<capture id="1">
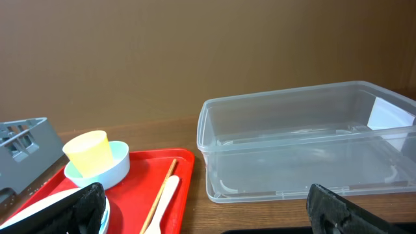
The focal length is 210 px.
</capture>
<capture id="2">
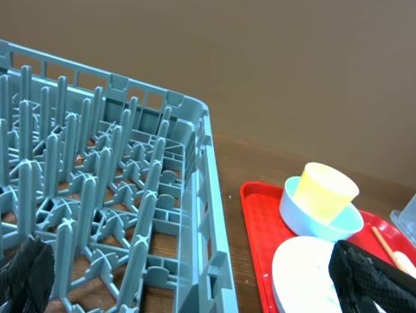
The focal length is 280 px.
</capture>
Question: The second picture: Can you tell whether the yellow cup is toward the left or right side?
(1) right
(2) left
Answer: 1

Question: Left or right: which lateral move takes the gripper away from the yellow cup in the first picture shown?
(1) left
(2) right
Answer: 2

